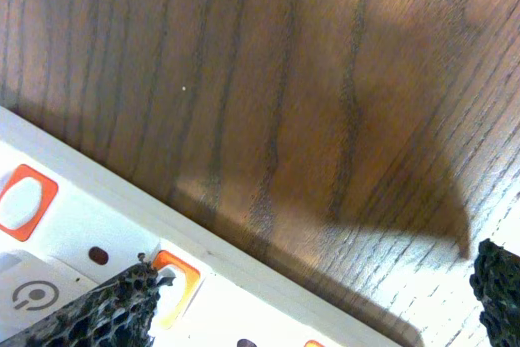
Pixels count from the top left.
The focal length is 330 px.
Operator: Give the depth of the orange switch near x=30, y=190 relative to the camera. Answer in cm. Format: JSON
Robot: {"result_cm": 10.2}
Operator: I'd like to know the width of the orange switch near x=30, y=190. Answer in cm. Format: JSON
Robot: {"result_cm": 1.5}
